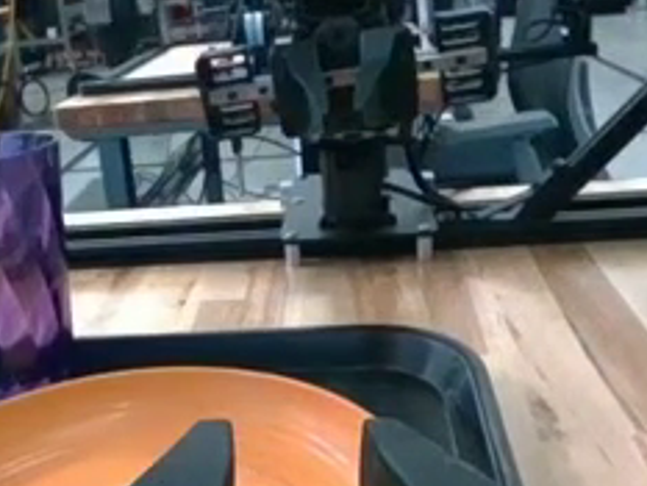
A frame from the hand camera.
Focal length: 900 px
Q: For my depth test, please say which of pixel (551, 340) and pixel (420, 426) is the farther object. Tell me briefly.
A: I'd go with pixel (551, 340).
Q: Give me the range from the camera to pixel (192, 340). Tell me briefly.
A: It's roughly 560 mm from the lens.
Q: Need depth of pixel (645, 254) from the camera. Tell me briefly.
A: About 720 mm.
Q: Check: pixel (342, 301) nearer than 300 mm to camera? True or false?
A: false
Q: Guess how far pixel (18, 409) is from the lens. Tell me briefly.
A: Around 453 mm.
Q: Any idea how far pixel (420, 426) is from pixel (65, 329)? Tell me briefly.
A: Approximately 214 mm.
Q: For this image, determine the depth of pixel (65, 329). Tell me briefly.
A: Around 521 mm.
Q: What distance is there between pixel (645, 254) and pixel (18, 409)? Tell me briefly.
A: They're about 491 mm apart.
